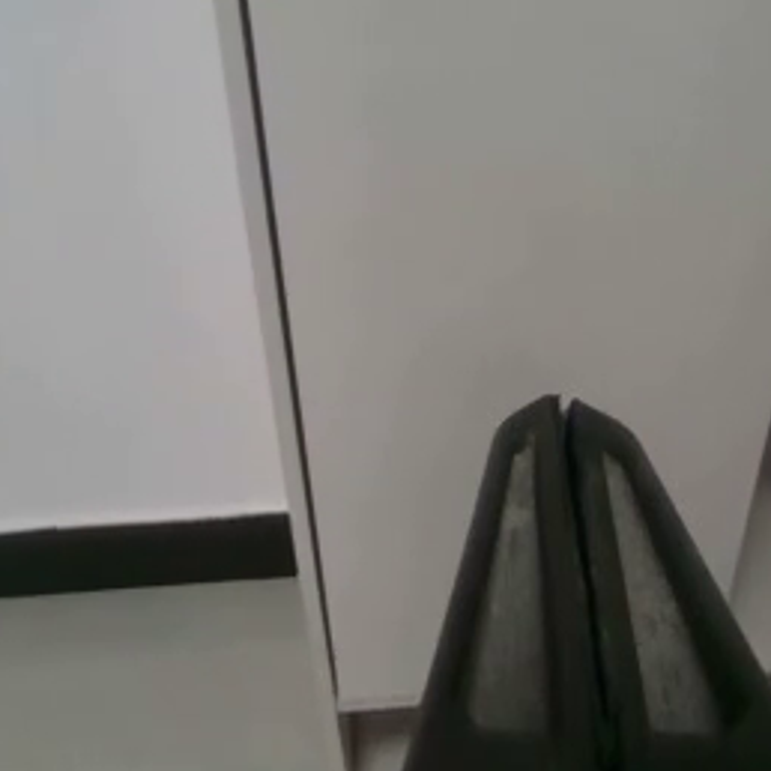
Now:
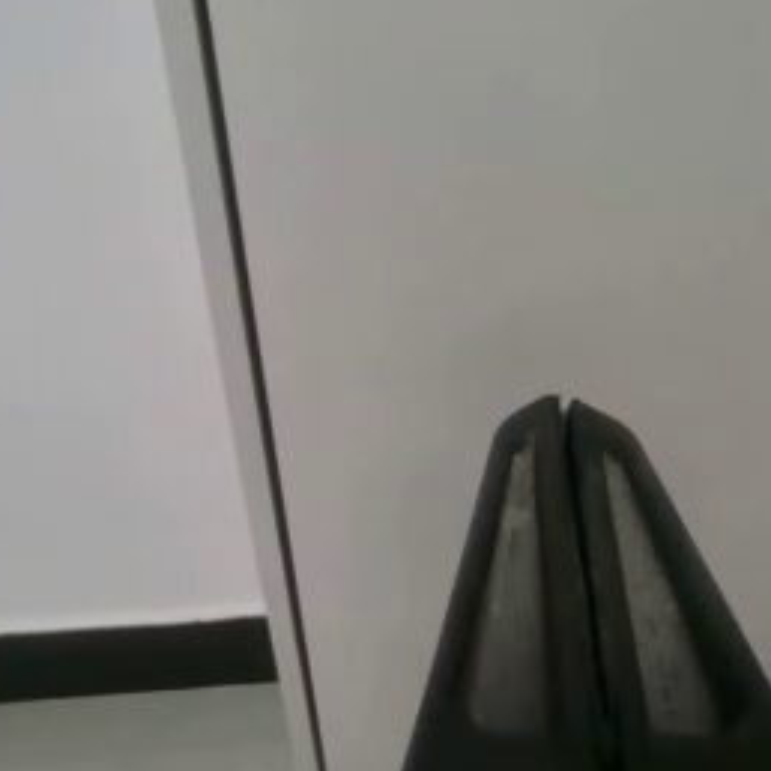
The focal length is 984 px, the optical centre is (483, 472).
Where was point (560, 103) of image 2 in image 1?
[500, 9]
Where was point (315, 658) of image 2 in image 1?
[326, 459]
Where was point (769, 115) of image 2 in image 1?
[648, 20]
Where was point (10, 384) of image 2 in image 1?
[56, 296]
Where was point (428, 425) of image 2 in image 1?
[411, 259]
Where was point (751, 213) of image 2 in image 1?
[641, 95]
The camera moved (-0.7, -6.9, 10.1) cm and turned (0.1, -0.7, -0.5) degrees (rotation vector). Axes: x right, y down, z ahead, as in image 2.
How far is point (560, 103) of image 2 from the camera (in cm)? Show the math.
Match in image 1: (500, 9)
Lens distortion: small
With the camera's turn undone = (500, 9) rotated by (-0.1, 0.7, 0.5) degrees = (516, 11)
Parallax in y = 11 - 103 = -92 px
Pixels from centre = 11 - 472 = -461 px
Depth = (focal length * move down - pixels from centre * move ahead) / parallax = (984 * (-6.9) - (-461) * 10.1) / (-92) = (-6789.6 - (-4656.1)) / (-92) = -2133.5 / (-92) = 23.2 cm
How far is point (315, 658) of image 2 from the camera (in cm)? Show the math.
Match in image 1: (326, 459)
Lens distortion: small
With the camera's turn undone = (326, 459) rotated by (-0.1, 0.7, 0.5) degrees = (338, 459)
Parallax in y = 459 - 658 = -199 px
Pixels from centre = 459 - 472 = -13 px
Depth = (focal length * move down - pixels from centre * move ahead) / parallax = (984 * (-6.9) - (-13) * 10.1) / (-199) = (-6789.6 - (-131.3)) / (-199) = -6658.3 / (-199) = 33.5 cm
